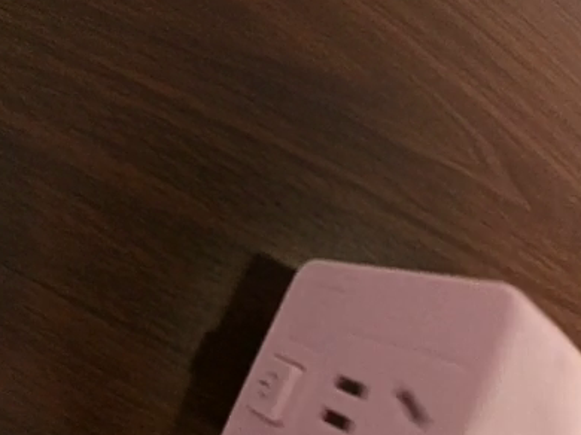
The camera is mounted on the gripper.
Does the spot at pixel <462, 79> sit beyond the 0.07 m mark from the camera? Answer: Yes.
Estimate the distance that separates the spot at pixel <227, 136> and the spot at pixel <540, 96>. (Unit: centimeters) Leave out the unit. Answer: 12.0
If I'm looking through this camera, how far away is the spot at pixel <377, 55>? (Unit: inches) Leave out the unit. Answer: 6.0
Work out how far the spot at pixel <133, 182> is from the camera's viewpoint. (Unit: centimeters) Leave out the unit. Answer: 12.6
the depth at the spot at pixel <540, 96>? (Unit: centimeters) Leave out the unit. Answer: 17.2
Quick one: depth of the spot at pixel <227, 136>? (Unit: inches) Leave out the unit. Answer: 5.3
